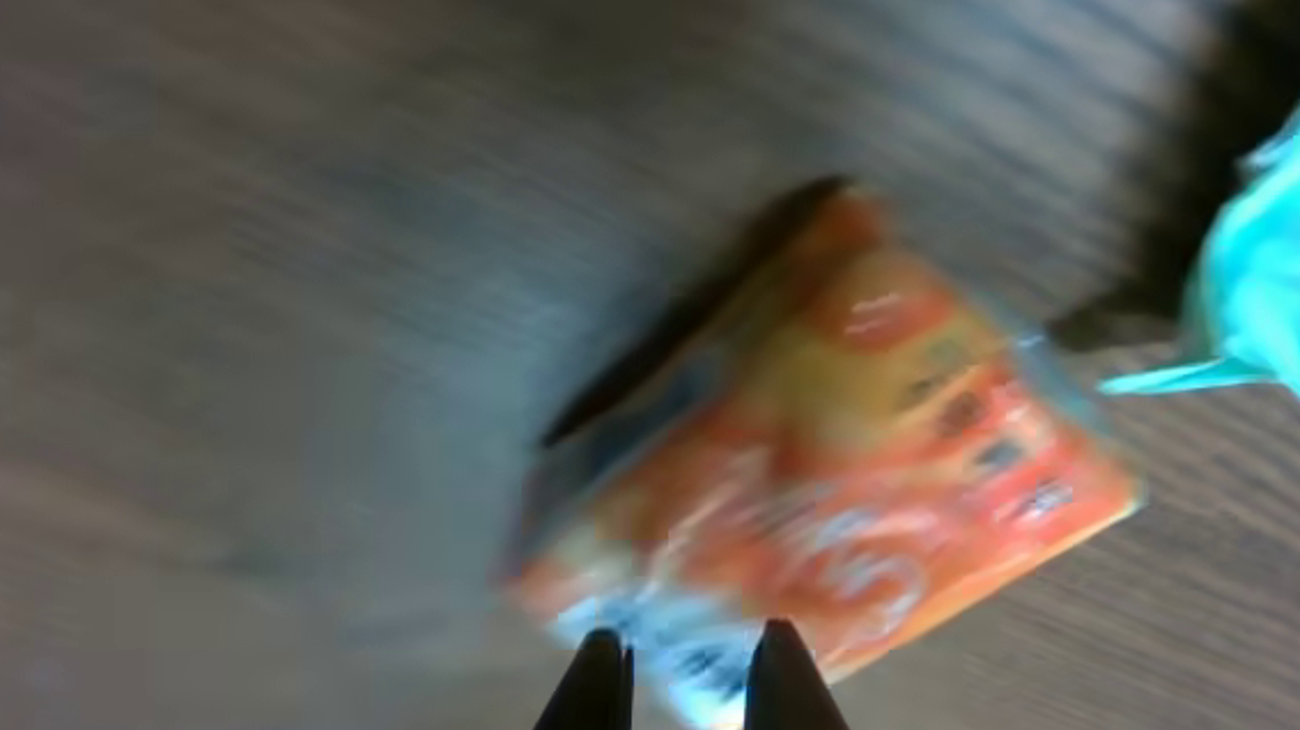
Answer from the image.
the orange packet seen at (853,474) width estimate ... 6.6 cm
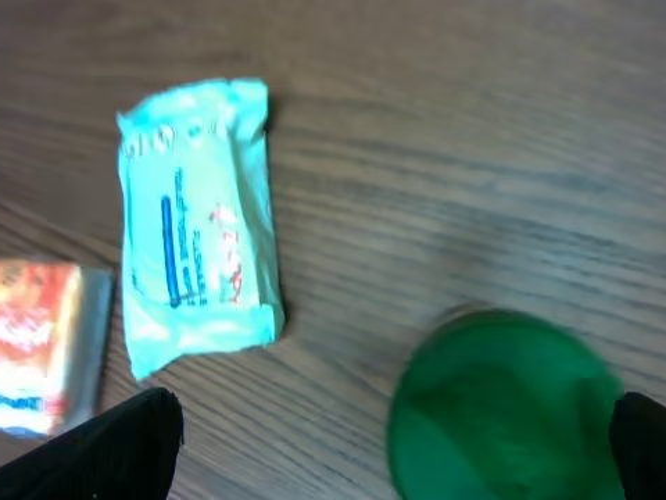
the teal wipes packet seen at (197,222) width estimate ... 6.4 cm
